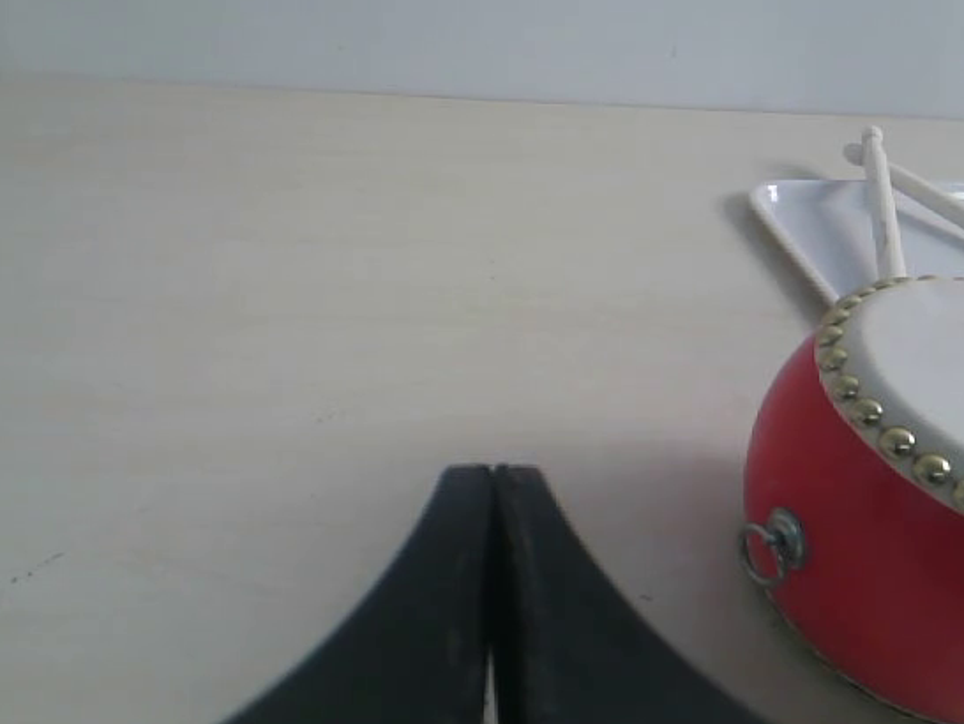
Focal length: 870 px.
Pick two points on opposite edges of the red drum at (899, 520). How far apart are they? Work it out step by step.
Physical size ≈ 13.8 cm
Endpoints: (899, 279), (899, 707)
Size in the image = 707 − 279 = 428 px
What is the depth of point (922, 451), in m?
0.243
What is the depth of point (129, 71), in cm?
63.8
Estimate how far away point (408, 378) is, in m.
0.401
